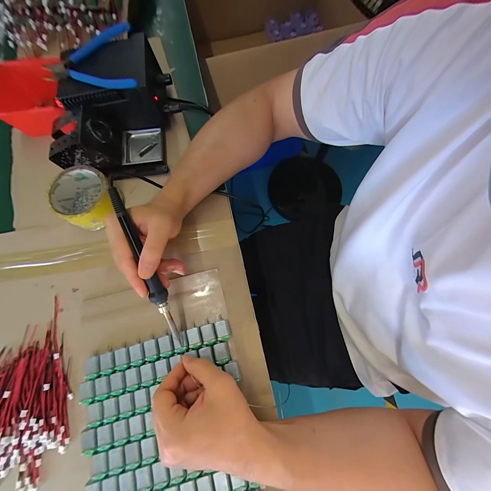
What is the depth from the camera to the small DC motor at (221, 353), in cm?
29.4
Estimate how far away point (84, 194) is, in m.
0.310
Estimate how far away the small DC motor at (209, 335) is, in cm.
29.9
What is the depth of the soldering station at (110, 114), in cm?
34.9
